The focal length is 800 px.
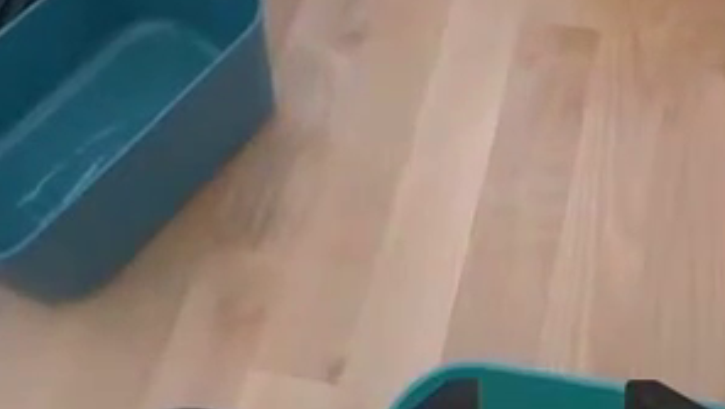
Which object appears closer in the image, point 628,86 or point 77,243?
point 77,243

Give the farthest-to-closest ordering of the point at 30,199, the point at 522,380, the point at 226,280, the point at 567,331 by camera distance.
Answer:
the point at 30,199
the point at 226,280
the point at 567,331
the point at 522,380

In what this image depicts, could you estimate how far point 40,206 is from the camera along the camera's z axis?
1.584ft

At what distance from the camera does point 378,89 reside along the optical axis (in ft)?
1.605

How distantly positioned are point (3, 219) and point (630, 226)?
350mm

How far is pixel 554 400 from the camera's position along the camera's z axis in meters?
0.314

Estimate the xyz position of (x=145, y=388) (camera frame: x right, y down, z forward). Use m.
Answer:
(-0.108, 0.093, 0.416)

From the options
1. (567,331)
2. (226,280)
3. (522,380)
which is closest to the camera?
(522,380)

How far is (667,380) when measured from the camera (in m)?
0.370

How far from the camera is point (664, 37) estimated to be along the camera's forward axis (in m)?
0.476

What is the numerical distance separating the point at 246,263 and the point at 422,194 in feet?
0.337

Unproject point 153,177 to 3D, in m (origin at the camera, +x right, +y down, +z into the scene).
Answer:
(-0.102, -0.012, 0.421)

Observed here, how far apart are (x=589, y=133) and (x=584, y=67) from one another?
4.8 cm

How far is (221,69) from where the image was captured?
1.369ft

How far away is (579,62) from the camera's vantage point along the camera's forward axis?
0.477 metres

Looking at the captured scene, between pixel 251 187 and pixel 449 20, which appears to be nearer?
pixel 251 187

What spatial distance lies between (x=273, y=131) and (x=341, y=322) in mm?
131

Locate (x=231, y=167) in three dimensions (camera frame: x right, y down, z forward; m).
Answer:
(-0.073, -0.020, 0.477)

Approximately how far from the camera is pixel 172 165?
1.410 ft

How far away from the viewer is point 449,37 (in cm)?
50.2

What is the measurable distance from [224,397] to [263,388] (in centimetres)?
2.0

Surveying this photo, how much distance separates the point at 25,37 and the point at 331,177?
19.3cm

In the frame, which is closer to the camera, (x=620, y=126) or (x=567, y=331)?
(x=567, y=331)
